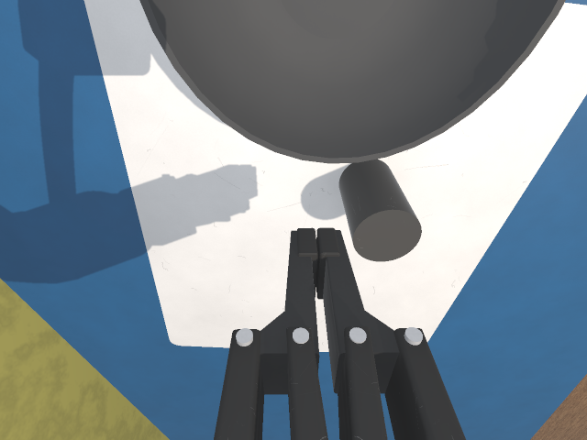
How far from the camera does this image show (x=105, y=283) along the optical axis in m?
0.28

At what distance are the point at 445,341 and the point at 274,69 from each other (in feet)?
1.09

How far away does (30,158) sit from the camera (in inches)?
8.15

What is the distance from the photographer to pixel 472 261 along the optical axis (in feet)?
0.88

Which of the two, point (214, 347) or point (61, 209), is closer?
point (61, 209)

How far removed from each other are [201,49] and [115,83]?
0.07 meters

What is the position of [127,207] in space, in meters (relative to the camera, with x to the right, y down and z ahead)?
(-0.124, -0.009, 0.232)

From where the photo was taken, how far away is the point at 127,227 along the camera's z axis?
0.24 m

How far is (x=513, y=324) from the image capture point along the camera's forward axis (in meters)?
0.33

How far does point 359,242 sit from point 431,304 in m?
0.18

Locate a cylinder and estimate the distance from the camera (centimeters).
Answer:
[378, 212], 16.2 centimeters

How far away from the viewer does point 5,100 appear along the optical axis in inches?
7.26

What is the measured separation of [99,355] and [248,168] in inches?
11.99

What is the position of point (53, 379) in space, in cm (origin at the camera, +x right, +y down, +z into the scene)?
(-40.4, 27.0, 52.3)

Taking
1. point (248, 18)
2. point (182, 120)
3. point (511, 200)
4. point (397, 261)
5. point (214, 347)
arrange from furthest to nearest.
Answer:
1. point (214, 347)
2. point (397, 261)
3. point (511, 200)
4. point (182, 120)
5. point (248, 18)

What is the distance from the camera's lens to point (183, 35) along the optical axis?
0.13m

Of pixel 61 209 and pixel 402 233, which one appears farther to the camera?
pixel 61 209

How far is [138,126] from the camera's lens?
0.19 meters
